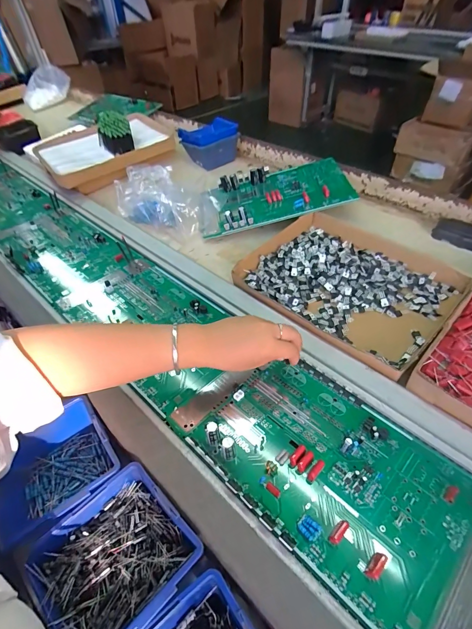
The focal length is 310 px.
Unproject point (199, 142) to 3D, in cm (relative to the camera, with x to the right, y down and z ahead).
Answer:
(-9.4, -43.5, 86.9)

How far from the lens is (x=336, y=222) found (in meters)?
0.631

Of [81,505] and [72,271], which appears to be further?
[72,271]

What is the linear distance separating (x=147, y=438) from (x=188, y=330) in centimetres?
13.2

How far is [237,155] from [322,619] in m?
0.998

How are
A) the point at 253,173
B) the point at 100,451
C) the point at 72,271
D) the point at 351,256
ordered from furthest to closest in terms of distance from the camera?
1. the point at 253,173
2. the point at 72,271
3. the point at 351,256
4. the point at 100,451

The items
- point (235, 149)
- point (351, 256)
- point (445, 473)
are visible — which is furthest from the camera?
point (235, 149)

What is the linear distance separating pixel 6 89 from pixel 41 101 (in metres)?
0.199

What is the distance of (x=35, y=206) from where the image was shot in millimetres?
833

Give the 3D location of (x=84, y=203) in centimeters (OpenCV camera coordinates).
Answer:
(-36.8, -26.3, 80.7)

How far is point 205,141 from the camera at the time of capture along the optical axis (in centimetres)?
86.0

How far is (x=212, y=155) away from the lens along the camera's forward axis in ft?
2.944

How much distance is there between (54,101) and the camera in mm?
1589

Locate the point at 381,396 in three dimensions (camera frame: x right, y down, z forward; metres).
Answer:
(0.181, 0.104, 0.376)

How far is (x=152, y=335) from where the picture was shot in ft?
1.109

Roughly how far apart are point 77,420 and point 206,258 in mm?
377

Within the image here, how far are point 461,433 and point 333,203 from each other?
1.532 feet

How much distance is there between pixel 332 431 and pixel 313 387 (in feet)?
0.207

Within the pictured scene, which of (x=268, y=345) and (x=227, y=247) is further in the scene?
(x=227, y=247)

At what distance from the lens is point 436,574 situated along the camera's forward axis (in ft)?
0.820

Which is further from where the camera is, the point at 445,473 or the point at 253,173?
the point at 253,173

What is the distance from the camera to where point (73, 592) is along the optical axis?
256 millimetres

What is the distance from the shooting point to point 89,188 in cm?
87.1
